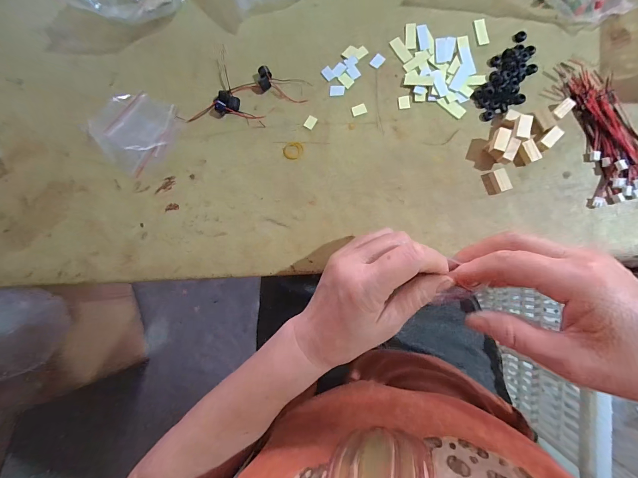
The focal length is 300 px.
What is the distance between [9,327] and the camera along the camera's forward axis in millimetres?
567

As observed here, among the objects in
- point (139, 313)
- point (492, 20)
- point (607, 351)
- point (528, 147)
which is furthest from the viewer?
point (139, 313)

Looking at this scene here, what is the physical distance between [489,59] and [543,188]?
138mm

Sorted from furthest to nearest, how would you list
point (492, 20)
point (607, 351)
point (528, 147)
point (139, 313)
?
point (139, 313) > point (492, 20) > point (528, 147) > point (607, 351)

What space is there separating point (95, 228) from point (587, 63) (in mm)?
513

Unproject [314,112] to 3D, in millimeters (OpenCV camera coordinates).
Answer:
(-5, -131, 308)

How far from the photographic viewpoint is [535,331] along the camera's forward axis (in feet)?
0.574

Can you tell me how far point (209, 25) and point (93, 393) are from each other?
980mm

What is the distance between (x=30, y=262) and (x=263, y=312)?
31.1 centimetres

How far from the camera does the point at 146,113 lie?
0.325m

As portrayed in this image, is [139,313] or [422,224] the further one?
[139,313]

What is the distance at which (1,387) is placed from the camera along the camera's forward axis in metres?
0.578

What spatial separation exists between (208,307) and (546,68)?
1.057m

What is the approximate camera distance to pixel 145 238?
303 mm

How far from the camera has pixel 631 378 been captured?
0.150 m

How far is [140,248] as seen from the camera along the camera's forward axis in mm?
302

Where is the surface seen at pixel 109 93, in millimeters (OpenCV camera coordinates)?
(-226, -157, 323)

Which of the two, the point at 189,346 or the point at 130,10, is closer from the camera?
the point at 130,10

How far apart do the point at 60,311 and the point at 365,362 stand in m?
0.688

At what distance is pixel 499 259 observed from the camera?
0.624 ft

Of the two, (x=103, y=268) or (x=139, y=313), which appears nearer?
(x=103, y=268)

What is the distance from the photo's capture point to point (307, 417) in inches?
11.09

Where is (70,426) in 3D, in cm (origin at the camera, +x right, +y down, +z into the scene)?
(-65.9, 49.6, 79.4)
